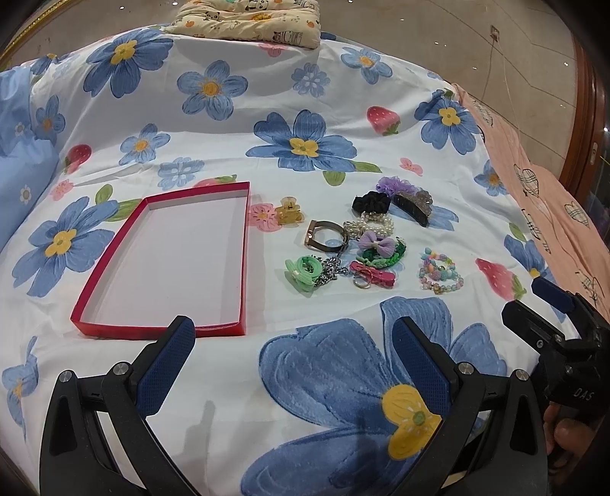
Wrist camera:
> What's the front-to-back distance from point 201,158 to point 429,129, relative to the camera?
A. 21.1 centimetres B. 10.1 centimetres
B.
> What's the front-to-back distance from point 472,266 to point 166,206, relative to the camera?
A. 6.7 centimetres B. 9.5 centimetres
B.
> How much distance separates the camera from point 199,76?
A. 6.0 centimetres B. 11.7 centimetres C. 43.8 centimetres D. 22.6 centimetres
C.
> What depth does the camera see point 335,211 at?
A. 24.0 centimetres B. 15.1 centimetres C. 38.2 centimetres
C.
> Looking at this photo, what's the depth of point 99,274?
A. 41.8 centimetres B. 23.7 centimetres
B.
